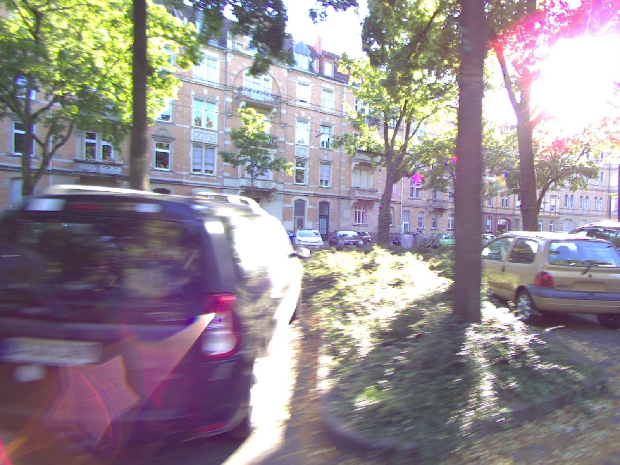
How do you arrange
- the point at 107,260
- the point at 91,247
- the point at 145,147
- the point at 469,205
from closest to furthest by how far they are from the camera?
the point at 107,260, the point at 91,247, the point at 469,205, the point at 145,147

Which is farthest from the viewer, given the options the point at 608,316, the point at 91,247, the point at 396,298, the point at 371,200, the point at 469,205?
the point at 371,200

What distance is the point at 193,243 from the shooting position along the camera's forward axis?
2.13 meters

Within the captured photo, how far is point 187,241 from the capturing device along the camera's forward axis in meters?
2.12

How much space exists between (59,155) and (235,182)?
42.6ft

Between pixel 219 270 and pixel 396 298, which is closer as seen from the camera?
pixel 219 270

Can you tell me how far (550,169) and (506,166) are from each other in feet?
13.4

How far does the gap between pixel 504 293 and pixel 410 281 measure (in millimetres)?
2050

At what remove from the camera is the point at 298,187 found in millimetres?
38402

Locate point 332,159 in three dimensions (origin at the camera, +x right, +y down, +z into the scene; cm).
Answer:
(243, -740, 4042)

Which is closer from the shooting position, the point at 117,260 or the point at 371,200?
the point at 117,260

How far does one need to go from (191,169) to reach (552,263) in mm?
31573

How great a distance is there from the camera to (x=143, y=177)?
23.6ft

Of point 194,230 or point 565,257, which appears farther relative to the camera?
point 565,257

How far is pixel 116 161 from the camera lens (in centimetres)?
2935

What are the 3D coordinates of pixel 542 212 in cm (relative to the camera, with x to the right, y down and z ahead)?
(3784, -316, 5993)

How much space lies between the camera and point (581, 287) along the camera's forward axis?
554 cm

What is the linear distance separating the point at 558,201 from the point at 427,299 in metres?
69.5

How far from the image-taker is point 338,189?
134 ft

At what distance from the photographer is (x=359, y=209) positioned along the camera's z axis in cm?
4254

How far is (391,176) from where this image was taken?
25.9m

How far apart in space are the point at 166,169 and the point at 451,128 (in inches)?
1245

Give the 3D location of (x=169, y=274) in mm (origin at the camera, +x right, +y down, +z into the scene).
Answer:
(-839, 244, 2337)
